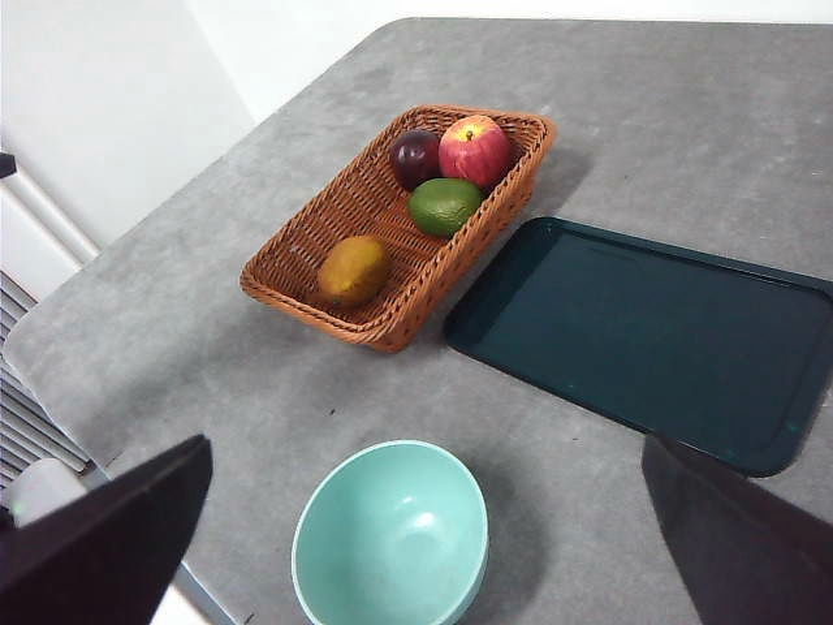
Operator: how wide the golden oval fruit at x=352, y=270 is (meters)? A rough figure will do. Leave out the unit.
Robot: 0.06
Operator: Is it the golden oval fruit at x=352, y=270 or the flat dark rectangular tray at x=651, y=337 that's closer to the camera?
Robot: flat dark rectangular tray
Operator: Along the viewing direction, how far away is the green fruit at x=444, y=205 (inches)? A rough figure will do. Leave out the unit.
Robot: 21
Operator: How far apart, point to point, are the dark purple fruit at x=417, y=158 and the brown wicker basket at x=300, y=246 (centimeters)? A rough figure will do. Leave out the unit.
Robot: 14
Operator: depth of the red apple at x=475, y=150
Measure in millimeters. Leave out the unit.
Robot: 536
